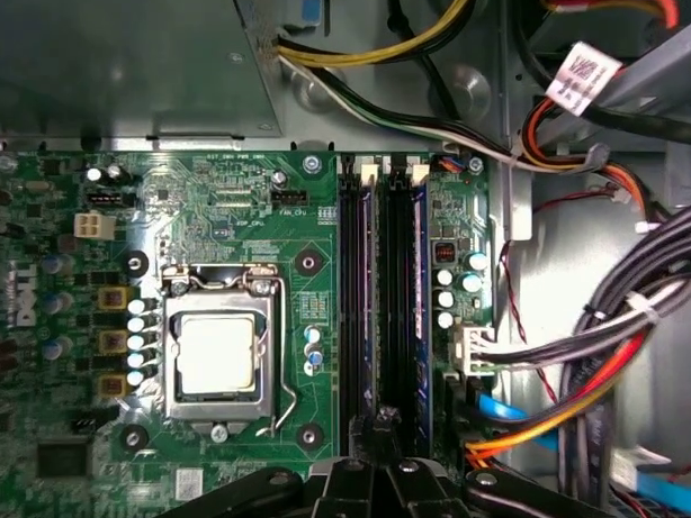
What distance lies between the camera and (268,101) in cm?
16.5

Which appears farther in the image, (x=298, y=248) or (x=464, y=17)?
(x=298, y=248)

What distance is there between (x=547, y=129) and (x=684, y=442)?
0.560 feet

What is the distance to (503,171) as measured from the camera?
0.675 ft

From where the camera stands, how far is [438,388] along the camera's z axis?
0.19 m

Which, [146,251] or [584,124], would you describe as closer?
[584,124]

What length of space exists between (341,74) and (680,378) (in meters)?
0.22

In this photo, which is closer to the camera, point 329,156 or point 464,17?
point 464,17

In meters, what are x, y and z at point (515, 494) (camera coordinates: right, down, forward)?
(0.036, 0.050, 0.093)

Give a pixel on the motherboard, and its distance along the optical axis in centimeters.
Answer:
(212,210), 19.5 centimeters

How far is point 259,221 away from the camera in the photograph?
195 millimetres

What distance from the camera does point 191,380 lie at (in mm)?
186

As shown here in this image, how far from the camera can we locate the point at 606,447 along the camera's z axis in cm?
14.0

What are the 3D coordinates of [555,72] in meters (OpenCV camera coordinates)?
(0.097, -0.086, 0.204)

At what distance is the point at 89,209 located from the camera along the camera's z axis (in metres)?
0.19

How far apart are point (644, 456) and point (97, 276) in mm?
224

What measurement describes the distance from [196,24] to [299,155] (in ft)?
0.29

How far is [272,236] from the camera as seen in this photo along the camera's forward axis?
195 mm
